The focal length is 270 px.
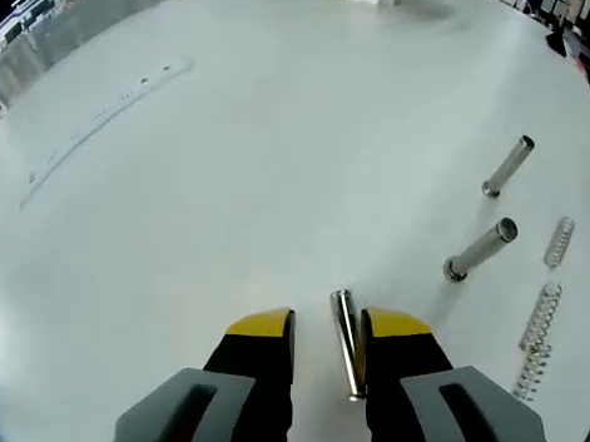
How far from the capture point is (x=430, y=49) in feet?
0.961

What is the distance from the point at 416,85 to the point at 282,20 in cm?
26.3

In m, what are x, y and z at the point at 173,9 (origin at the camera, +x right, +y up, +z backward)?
(-0.345, 0.543, -0.481)

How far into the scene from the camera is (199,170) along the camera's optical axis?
197mm

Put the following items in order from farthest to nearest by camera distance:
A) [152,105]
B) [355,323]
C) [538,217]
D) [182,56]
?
[182,56], [152,105], [538,217], [355,323]

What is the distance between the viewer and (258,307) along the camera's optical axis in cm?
14.8

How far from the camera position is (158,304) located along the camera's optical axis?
14.9cm

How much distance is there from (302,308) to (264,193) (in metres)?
0.083

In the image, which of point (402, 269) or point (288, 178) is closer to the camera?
point (402, 269)

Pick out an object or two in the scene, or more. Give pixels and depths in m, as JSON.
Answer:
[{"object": "fallen pin", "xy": [346, 343], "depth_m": 0.129}]

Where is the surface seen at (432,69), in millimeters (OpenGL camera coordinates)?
(172, 190, -262)

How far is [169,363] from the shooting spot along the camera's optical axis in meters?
0.131

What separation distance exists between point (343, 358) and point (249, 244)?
89 millimetres

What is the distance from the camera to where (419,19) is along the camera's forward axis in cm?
36.6

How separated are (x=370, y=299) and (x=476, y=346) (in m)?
0.078

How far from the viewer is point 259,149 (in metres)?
0.204

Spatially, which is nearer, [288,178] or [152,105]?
[288,178]

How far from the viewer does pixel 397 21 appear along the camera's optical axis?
349mm
